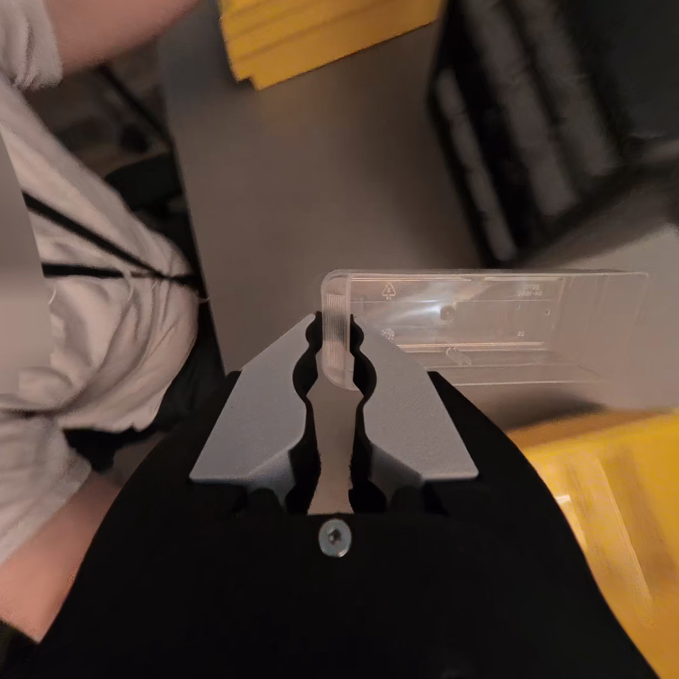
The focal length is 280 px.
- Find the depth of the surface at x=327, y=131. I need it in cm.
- Measured from the camera, the surface at x=327, y=131 is 40.3 centimetres away.
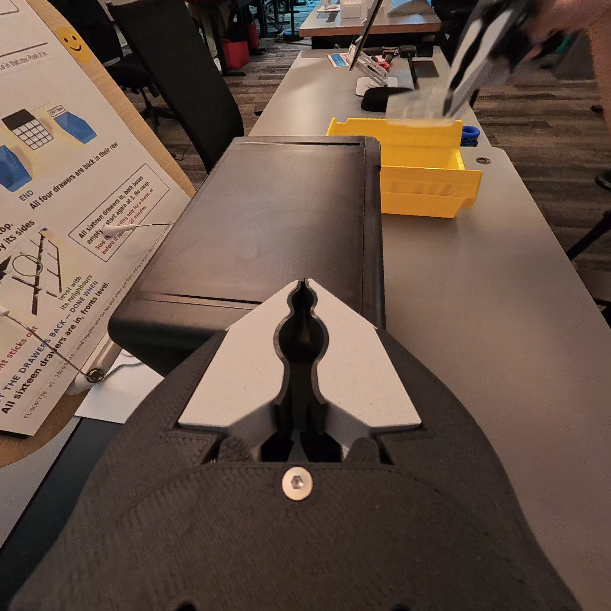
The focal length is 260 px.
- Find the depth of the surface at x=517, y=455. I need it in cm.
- Measured from the camera, the surface at x=517, y=455 is 28.3 centimetres away.
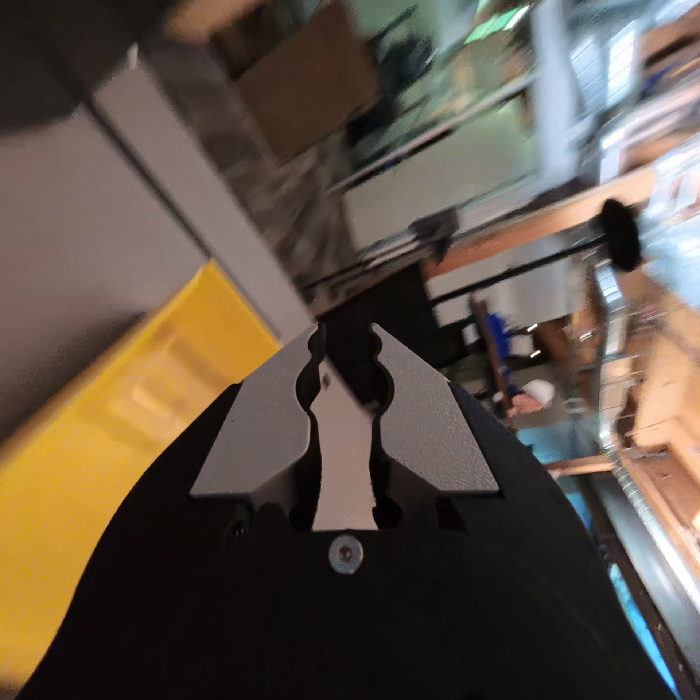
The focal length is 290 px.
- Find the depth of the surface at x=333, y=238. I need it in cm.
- Measured from the camera, the surface at x=333, y=238 is 343.7 centimetres away.
